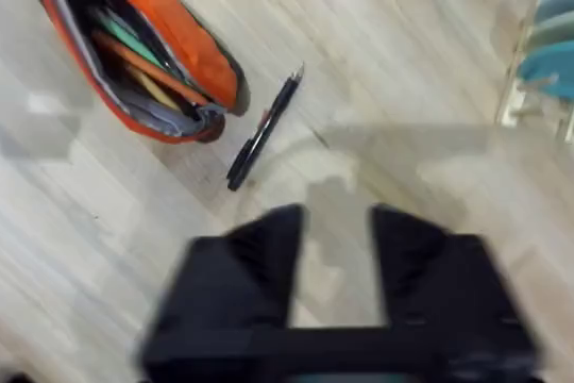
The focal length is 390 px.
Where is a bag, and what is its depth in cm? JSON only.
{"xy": [165, 78], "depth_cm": 34.9}
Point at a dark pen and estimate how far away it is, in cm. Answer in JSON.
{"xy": [252, 148], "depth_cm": 38.6}
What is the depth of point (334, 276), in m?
0.411
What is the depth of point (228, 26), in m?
0.379
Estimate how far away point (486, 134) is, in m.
0.396
